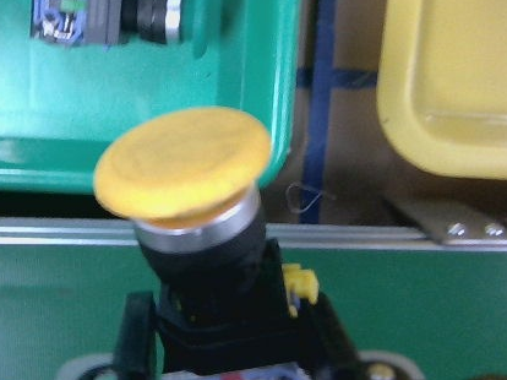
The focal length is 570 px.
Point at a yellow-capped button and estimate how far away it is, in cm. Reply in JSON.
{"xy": [187, 161], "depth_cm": 12.6}
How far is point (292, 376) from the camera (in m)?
0.11
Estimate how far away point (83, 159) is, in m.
0.27
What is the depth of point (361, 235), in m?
0.23
